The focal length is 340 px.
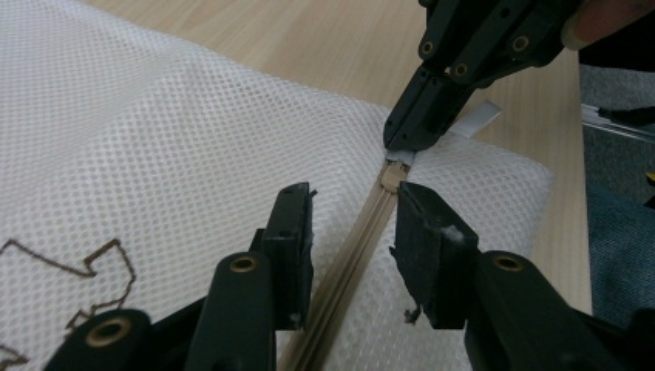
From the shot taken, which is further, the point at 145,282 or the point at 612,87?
the point at 612,87

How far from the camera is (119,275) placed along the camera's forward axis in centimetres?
13.5

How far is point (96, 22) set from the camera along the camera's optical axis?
0.724 ft

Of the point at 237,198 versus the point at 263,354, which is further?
the point at 237,198

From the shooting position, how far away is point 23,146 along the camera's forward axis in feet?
0.545

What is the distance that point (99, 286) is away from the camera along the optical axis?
13.2 cm

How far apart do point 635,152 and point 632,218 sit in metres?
1.134

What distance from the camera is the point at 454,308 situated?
0.073 meters

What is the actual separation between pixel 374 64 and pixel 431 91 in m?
0.081

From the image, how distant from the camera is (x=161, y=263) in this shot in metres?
0.139

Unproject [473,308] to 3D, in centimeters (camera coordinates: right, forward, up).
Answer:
(3.0, 6.9, -2.5)

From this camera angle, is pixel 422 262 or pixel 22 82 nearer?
pixel 422 262

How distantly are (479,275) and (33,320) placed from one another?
0.156 metres

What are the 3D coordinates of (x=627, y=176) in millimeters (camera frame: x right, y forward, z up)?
(883, 978, 26)

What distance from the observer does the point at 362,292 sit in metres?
0.135

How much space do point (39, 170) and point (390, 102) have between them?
183 millimetres

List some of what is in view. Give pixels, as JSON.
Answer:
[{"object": "white mesh bag", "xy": [155, 155]}, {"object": "slider", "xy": [394, 176]}]

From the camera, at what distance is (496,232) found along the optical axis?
0.472 ft
